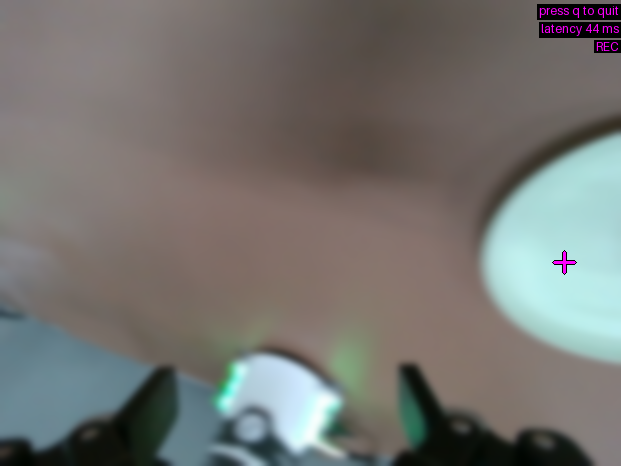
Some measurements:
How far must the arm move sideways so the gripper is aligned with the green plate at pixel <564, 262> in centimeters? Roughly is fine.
Right: 22 cm.

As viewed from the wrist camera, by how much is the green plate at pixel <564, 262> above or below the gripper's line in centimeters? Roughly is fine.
Up: 2 cm.

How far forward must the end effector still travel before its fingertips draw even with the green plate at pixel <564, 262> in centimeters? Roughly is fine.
15 cm.

